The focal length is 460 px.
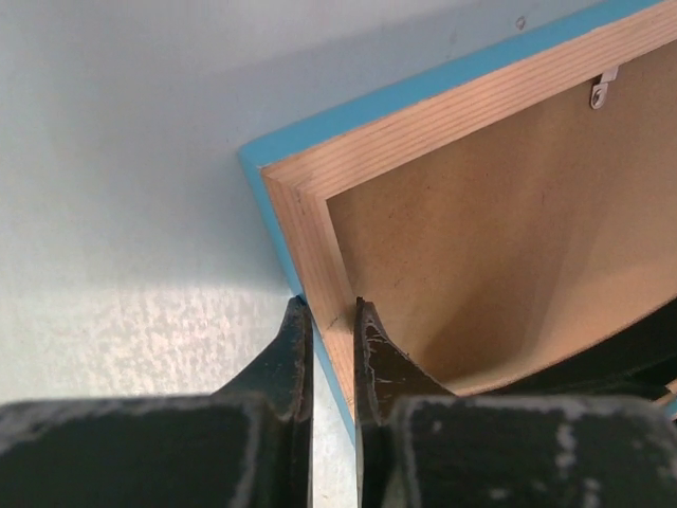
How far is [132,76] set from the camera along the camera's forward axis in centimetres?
10.6

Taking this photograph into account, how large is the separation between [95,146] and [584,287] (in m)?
0.214

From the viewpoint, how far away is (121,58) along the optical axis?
103mm

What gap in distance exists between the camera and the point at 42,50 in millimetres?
97

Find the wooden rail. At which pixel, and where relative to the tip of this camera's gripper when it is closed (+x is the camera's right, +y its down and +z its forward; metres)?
(405, 133), offset (0.017, -0.051, -0.024)

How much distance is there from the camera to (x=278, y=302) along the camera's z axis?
0.508 feet

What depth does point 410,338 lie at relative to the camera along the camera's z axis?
181 millimetres

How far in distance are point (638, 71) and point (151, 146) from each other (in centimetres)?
17.3

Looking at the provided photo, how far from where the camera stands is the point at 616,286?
232 mm

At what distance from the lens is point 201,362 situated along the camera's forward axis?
0.152m

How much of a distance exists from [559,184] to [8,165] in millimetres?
178

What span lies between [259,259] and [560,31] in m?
0.120

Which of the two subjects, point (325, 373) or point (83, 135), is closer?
point (325, 373)

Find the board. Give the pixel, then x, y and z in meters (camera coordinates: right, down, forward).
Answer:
(531, 211), at (0.076, -0.017, 0.178)

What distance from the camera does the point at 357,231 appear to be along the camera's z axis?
145 millimetres

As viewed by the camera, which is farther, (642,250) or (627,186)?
(642,250)

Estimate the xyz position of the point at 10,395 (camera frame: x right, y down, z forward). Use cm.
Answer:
(-9.2, 4.0, 12.9)

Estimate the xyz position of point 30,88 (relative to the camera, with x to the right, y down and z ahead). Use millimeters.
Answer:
(-66, -36, 99)

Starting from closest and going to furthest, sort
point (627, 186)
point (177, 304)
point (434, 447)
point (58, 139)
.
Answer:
point (434, 447)
point (58, 139)
point (177, 304)
point (627, 186)
